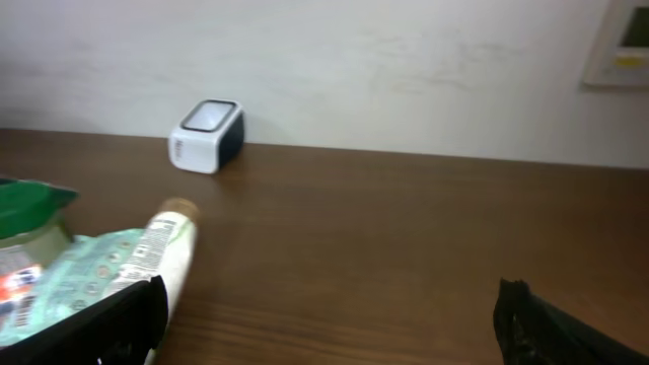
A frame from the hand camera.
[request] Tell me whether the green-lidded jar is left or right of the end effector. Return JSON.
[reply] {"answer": "left"}
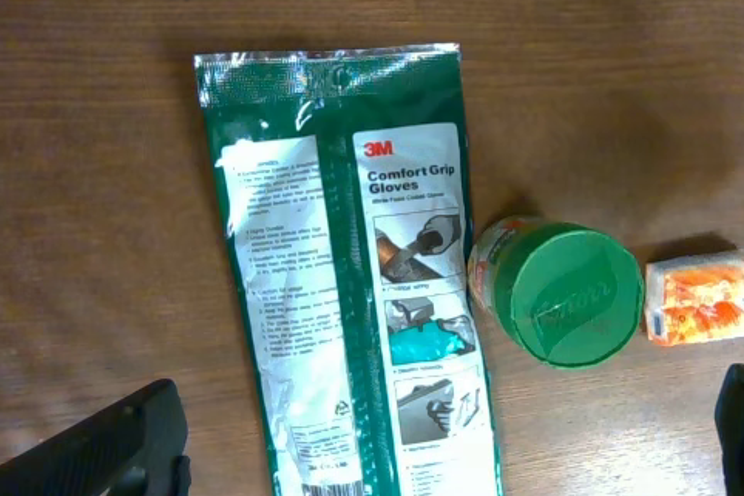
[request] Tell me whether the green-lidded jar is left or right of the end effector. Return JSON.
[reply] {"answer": "right"}
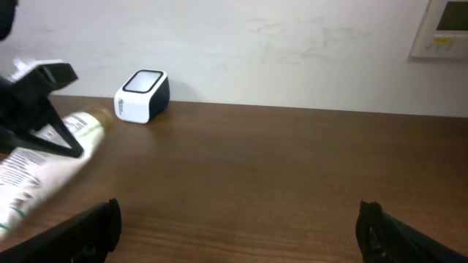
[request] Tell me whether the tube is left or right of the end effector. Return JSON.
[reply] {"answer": "left"}
